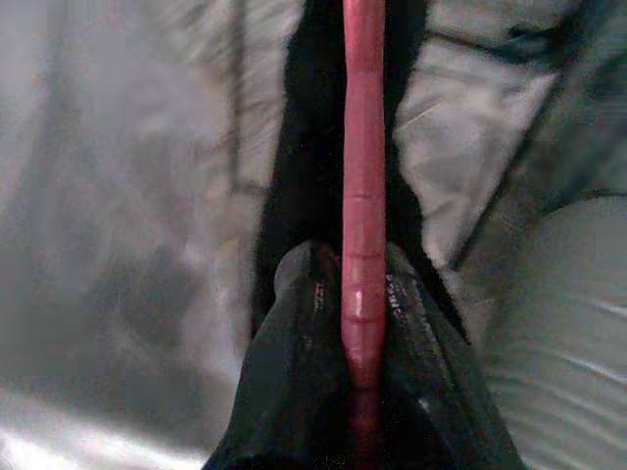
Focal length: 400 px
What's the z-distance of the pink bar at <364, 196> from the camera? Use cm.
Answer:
Estimated at 6.3cm.
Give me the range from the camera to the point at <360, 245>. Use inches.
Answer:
Close to 2.4in.
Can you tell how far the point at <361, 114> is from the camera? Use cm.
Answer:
I'd estimate 6.5cm.
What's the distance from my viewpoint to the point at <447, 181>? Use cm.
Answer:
I'd estimate 81.1cm.
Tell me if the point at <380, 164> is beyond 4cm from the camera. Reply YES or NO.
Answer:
YES
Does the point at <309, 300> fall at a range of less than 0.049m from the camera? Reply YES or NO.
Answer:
NO
